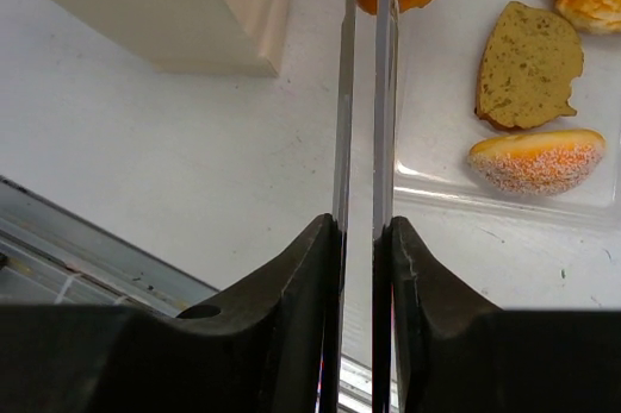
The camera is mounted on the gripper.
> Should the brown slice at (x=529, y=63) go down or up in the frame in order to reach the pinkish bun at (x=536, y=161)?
down
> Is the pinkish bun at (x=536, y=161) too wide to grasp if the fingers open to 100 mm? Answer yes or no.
no
